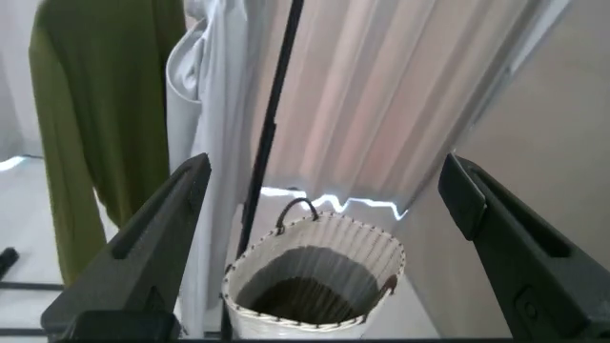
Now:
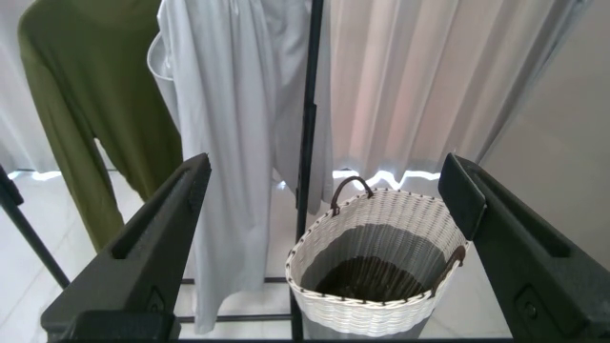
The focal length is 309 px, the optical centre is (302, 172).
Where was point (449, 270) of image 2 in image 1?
[381, 297]
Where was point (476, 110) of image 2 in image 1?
[418, 150]
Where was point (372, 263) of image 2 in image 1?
[309, 284]
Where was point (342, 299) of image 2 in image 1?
[277, 320]
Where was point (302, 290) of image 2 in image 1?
[238, 307]
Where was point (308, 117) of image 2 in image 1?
[267, 134]
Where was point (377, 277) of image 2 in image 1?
[313, 299]
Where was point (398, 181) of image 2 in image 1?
[342, 204]
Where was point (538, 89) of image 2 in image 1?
[471, 139]
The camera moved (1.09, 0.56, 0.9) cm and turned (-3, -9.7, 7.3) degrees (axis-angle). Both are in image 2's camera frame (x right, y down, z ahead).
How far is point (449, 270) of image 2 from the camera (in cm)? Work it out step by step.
In image 1: (381, 297)
Lens distortion: small
With the camera's turn undone = (381, 297) rotated by (3, 9.7, -7.3) degrees = (453, 271)
Disparity in x = 453 - 449 = 4 px, too small to triangulate
Depth by eye ≈ 63.9 cm
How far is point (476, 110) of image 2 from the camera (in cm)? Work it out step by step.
In image 1: (418, 150)
Lens distortion: small
With the camera's turn undone = (418, 150) rotated by (3, 9.7, -7.3) degrees = (478, 112)
Disparity in x = 478 - 476 = 2 px, too small to triangulate
Depth by eye ≈ 156.3 cm
